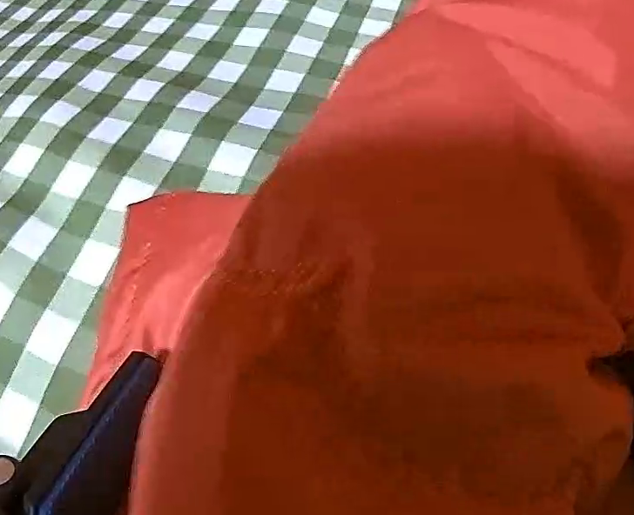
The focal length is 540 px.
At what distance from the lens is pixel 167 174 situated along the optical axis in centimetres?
20.5

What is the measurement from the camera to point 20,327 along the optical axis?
0.164 meters

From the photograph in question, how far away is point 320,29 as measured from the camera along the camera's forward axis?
27.1 cm

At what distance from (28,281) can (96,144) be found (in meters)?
0.071

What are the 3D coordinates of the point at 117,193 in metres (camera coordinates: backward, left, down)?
(-0.198, 0.079, -0.023)

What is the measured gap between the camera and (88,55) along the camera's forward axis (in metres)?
0.263

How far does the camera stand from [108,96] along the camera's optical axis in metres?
0.237

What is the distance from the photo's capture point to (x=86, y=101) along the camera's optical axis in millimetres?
236

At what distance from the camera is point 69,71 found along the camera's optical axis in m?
0.255

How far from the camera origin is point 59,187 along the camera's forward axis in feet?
0.665

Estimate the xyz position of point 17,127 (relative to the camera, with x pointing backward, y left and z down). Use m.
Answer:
(-0.228, 0.149, -0.059)

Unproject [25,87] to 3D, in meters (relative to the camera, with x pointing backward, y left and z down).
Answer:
(-0.250, 0.161, -0.087)

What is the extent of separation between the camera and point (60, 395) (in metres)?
0.149

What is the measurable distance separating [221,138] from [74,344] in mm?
105
